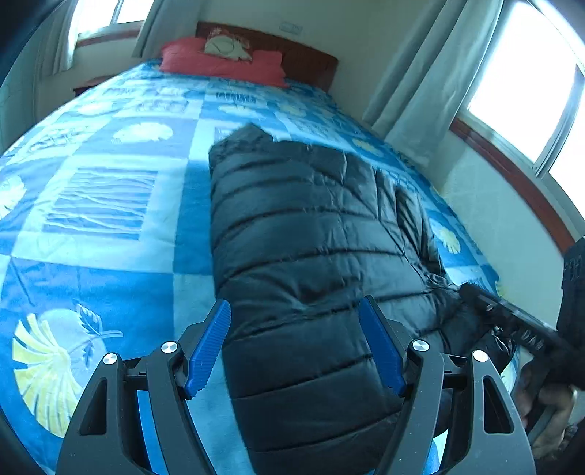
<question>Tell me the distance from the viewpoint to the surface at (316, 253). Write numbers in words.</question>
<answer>Seventeen centimetres</answer>
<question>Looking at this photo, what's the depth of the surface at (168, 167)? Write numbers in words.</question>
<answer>Thirty centimetres</answer>
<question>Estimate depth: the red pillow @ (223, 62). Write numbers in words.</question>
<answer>Ninety-four centimetres</answer>
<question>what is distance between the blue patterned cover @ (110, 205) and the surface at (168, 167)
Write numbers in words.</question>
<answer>Twelve centimetres</answer>
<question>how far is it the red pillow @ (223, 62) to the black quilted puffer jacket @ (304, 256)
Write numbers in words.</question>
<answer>One hundred forty centimetres</answer>
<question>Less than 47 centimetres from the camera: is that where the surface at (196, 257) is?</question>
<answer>Yes</answer>
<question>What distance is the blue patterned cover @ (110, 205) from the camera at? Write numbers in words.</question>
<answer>Twenty-one centimetres</answer>
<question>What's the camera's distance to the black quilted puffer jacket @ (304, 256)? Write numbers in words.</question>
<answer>Sixteen centimetres</answer>
